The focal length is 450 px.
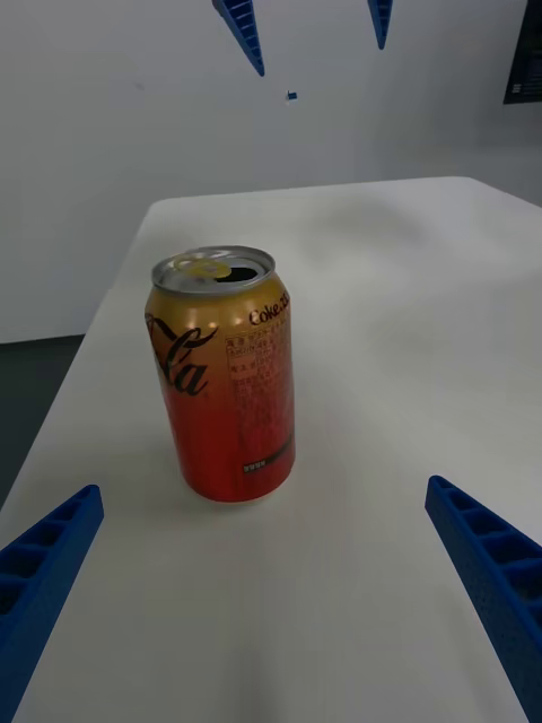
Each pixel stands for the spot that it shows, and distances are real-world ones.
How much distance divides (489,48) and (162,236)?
1.26 meters

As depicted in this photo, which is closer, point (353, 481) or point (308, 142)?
point (353, 481)

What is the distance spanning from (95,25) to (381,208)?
1.06m

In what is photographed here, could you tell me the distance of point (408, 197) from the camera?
76.7cm

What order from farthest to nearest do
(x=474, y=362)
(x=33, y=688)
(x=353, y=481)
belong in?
1. (x=474, y=362)
2. (x=353, y=481)
3. (x=33, y=688)

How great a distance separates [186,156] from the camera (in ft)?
4.62

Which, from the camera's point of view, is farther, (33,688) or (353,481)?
(353,481)

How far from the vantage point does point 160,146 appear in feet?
4.55

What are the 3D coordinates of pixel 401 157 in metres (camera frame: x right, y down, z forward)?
(0.442, -0.680, 1.443)

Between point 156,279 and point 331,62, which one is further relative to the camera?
point 331,62

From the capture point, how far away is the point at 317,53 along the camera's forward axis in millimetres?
1270

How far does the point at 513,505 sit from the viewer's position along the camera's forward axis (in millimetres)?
230

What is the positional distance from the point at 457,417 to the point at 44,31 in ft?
4.93

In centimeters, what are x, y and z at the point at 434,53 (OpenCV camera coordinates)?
(49.1, -91.2, 128.2)

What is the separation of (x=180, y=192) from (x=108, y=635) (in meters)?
1.48

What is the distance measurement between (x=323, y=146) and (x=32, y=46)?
0.88 meters

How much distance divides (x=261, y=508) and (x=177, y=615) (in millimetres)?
65

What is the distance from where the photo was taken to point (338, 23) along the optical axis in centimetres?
123.3

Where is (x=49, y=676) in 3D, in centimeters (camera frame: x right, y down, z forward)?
(-8.4, 12.1, 17.0)

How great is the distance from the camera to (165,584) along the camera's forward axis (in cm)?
19.9

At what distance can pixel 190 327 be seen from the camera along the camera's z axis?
177 mm

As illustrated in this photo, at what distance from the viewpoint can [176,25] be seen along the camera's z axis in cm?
121.0

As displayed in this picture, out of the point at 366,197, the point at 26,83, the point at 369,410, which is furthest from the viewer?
the point at 26,83
